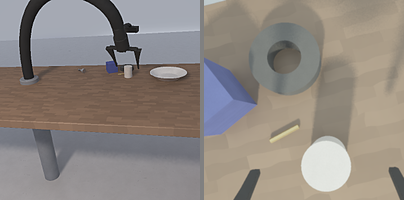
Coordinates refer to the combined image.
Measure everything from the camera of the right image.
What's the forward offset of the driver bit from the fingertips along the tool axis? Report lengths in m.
0.050 m
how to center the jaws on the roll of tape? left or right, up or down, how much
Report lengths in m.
0.044 m to the left, 0.081 m up
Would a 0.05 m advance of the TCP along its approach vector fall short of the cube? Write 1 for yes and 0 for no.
0
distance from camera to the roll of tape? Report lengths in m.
0.182 m
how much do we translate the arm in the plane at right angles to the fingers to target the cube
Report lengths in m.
0.087 m to the left, 0.046 m up
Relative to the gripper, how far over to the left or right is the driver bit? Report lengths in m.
0.039 m to the left
